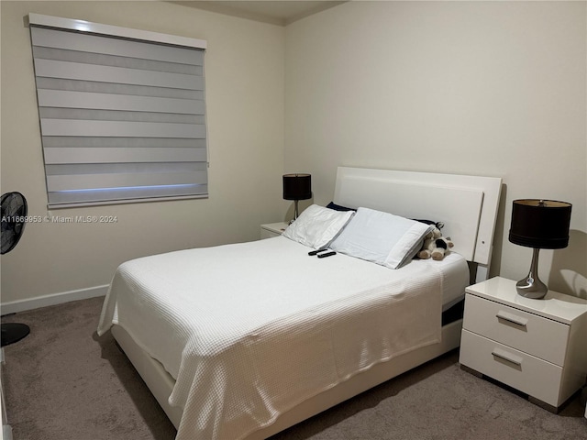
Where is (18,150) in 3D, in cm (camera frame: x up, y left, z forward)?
(52, 207, 306)

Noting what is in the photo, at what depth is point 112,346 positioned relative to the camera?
8.86 ft

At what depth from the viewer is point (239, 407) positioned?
5.37ft

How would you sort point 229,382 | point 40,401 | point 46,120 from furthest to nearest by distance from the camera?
1. point 46,120
2. point 40,401
3. point 229,382

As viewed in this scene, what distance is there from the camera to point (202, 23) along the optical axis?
3725 mm

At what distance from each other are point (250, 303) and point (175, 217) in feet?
7.09

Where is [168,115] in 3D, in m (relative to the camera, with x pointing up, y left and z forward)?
(0.94, 1.13, 3.66)

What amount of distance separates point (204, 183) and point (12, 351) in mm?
2023

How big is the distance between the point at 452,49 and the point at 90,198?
302cm

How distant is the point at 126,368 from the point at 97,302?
119 centimetres

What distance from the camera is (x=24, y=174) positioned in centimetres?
311

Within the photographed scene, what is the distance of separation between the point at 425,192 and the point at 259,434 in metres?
1.98

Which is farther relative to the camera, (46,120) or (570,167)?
(46,120)

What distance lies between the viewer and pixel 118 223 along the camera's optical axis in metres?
3.56

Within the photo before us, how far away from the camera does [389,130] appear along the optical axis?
10.8ft

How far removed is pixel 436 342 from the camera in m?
2.41

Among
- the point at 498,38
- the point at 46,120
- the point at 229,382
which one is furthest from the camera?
the point at 46,120

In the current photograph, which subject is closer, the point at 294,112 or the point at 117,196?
the point at 117,196

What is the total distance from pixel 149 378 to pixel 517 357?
6.37ft

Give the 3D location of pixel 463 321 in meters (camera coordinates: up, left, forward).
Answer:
(-0.60, -1.00, 2.40)

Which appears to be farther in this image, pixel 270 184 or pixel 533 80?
pixel 270 184

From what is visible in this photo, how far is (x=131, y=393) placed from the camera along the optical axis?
2.21m

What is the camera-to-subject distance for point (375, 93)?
335 centimetres
